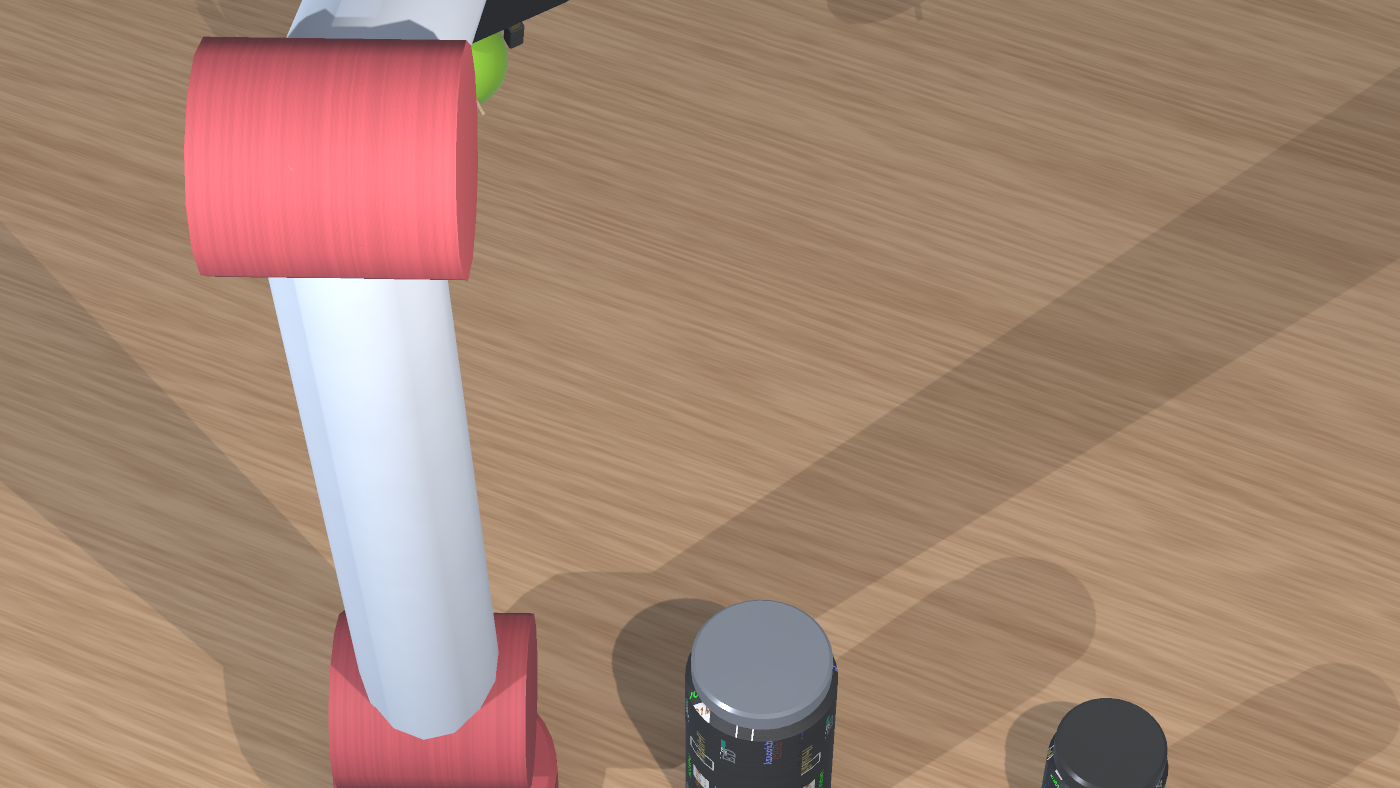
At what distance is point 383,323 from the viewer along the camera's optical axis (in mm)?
1270

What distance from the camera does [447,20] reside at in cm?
128.5

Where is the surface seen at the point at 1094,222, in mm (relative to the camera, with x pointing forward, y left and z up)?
(2047, -275, 119)

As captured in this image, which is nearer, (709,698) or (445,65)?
(445,65)

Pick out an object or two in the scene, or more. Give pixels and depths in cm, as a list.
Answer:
- jar (760, 700): 162.7 cm

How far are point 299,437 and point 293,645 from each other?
6.43 inches

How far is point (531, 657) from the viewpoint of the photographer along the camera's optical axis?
167.1 centimetres

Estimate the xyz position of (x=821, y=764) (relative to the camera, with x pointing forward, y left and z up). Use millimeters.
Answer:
(1688, -70, -213)

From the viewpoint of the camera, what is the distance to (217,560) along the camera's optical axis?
73.58 inches

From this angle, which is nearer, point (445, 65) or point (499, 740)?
point (445, 65)

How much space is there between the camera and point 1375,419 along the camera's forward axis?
193.9cm

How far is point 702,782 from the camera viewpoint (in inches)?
66.89

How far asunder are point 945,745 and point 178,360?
0.582 metres

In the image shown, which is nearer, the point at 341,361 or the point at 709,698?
the point at 341,361

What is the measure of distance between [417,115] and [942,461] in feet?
2.627

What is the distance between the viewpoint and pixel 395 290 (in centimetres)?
125.7

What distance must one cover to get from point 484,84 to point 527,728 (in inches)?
15.08

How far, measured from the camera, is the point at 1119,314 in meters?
1.995
